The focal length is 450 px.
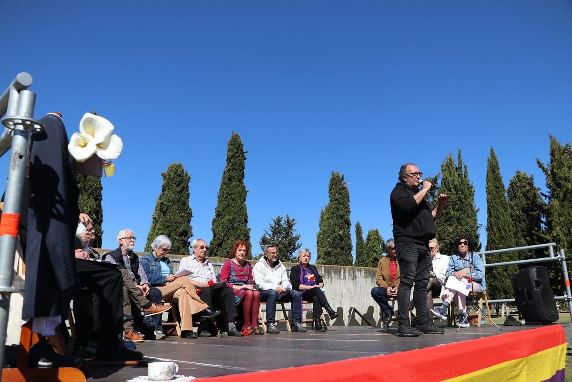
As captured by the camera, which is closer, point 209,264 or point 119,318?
point 119,318

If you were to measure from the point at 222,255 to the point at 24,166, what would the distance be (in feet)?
60.6

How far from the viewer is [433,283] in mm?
7078

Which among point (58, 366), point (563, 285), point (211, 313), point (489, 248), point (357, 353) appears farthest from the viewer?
point (489, 248)

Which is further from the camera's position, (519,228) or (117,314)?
(519,228)

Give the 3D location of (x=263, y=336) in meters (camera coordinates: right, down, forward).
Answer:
(-0.28, 1.81, 5.66)

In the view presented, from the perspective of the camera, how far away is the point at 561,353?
4.69m

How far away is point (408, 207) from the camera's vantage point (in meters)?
4.58

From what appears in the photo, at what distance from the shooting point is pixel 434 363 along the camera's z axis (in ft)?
9.34

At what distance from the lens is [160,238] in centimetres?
607

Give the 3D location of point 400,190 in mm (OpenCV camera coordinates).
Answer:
(1214, -8, 4816)

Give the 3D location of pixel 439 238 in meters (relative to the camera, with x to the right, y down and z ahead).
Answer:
(8.18, 2.51, 24.28)

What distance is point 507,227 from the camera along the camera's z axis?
2452 cm

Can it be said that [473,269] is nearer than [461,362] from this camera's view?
No

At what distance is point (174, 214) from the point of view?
68.7 ft

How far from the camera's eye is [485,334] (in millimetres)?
4324

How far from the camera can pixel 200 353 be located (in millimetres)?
3566

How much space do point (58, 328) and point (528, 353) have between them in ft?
12.1

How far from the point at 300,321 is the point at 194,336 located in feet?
6.23

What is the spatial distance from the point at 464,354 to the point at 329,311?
394cm

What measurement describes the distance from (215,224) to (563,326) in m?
17.0

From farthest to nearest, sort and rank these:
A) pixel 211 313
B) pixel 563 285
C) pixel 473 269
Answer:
1. pixel 563 285
2. pixel 473 269
3. pixel 211 313

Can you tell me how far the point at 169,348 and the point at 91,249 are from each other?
5.38ft
